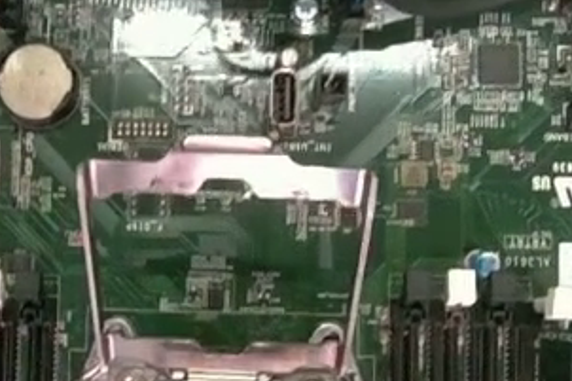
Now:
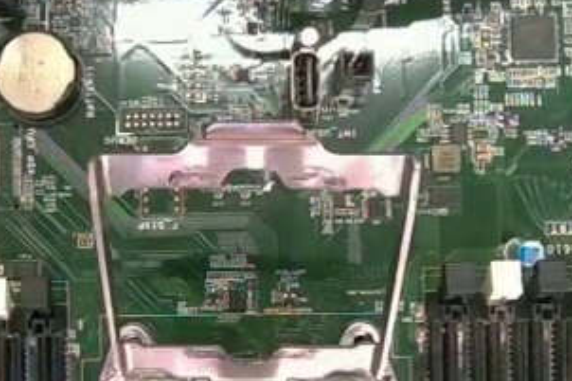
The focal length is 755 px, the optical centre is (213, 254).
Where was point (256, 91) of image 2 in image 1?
[240, 106]
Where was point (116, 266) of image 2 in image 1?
[103, 263]
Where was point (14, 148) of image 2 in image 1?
[13, 151]
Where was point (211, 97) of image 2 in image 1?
[198, 110]
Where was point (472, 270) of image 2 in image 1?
[430, 277]
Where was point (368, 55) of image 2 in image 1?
[343, 76]
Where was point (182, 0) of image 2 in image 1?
[174, 19]
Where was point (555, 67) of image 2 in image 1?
[518, 92]
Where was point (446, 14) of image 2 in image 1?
[418, 39]
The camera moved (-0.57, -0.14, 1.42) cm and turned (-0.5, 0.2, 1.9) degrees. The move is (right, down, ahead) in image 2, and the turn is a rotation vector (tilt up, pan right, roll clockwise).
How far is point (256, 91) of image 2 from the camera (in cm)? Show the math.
Same point in image 1: (240, 106)
Lens distortion: small
With the camera's turn undone = (240, 106) rotated by (0.5, -0.2, -1.9) degrees = (232, 98)
Shift in x = 232 - 256 = -24 px
Pixels from centre = 232 - 213 = 19 px
Depth = (focal length × move right - pixels from centre × move ahead) / shift = (755 × (-0.57) - 19 × 1.42) / (-24) = (-430.35 - 26.98) / (-24) = -457.33 / (-24) = 19.1 cm
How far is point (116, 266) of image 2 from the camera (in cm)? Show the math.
Same point in image 1: (103, 263)
Lens distortion: small
With the camera's turn undone = (103, 263) rotated by (0.5, -0.2, -1.9) degrees = (101, 260)
Shift in x = 101 - 116 = -15 px
Pixels from centre = 101 - 213 = -112 px
Depth = (focal length × move right - pixels from centre × move ahead) / shift = (755 × (-0.57) - (-112) × 1.42) / (-15) = (-430.35 - (-159.04)) / (-15) = -271.31 / (-15) = 18.1 cm
